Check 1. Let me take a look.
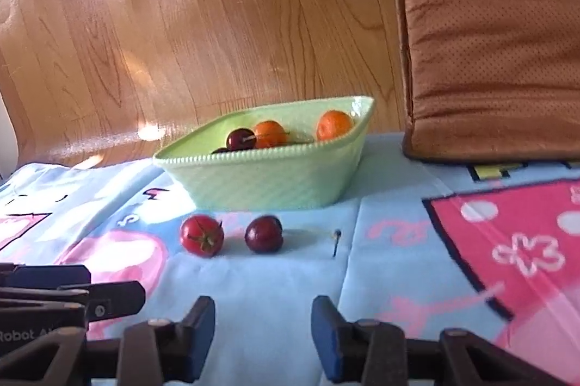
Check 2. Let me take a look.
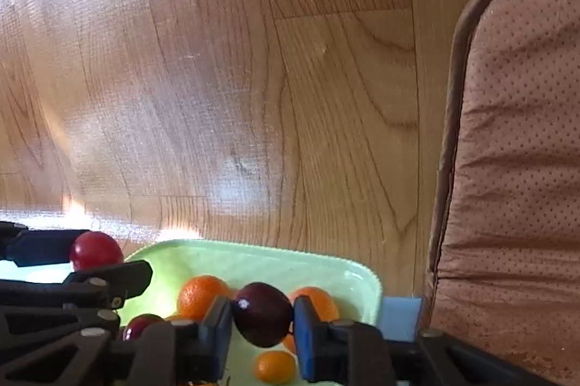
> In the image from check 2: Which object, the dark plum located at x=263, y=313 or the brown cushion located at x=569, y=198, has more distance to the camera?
the brown cushion
